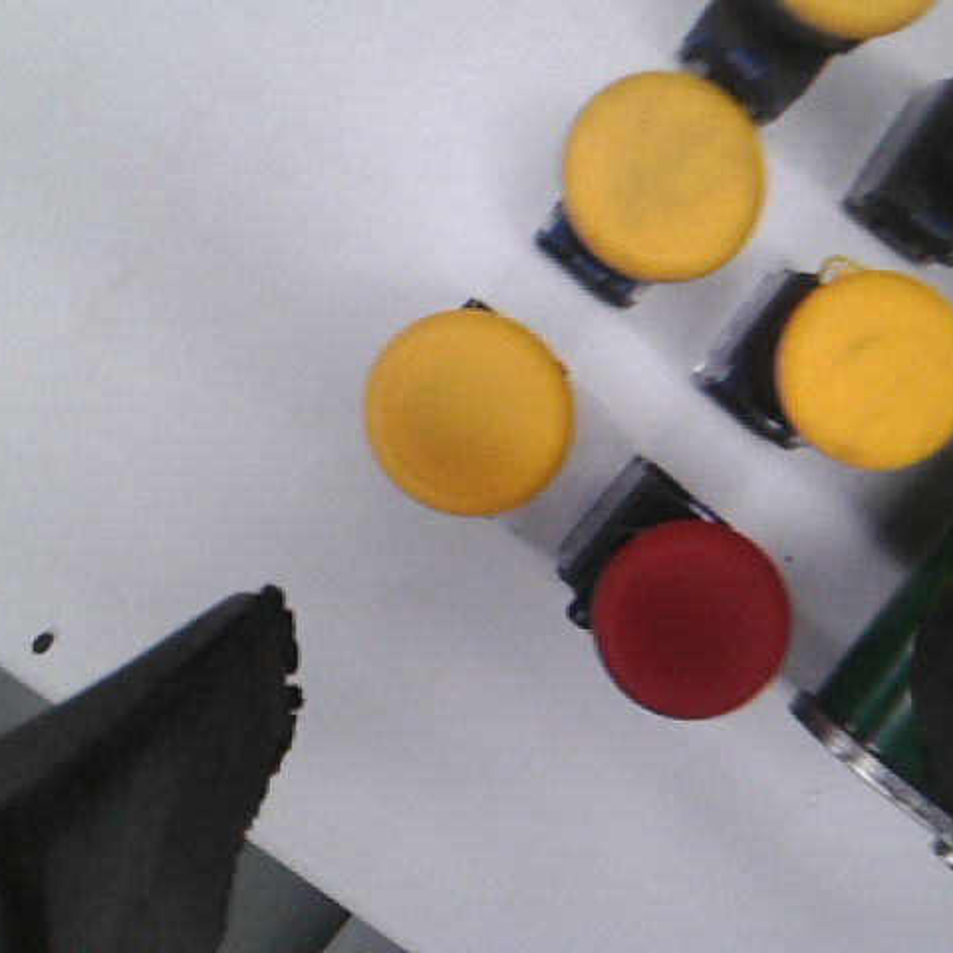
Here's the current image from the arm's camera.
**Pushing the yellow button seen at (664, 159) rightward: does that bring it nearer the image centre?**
No.

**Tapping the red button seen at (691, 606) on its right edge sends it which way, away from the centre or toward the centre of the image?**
Toward the centre.

